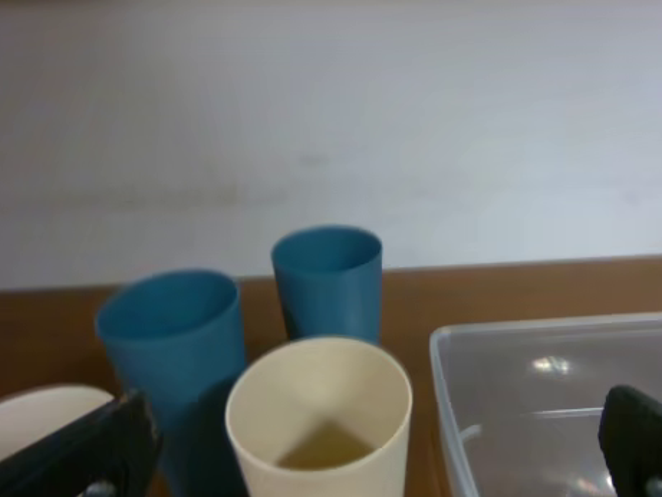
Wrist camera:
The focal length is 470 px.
Is the surface at column 592, row 36 farther from the camera than the surface at column 92, row 219?
=> no
Is the surface at column 661, row 474 farther from the camera than the surface at column 270, row 279?
=> no
Is the surface at column 401, row 58 farther from the camera than the surface at column 615, row 464?
=> yes
Quick one: depth of the surface at column 422, row 404? Give it in centimeters. Tell me briefly.
=> The surface at column 422, row 404 appears at a camera distance of 43.8 cm.
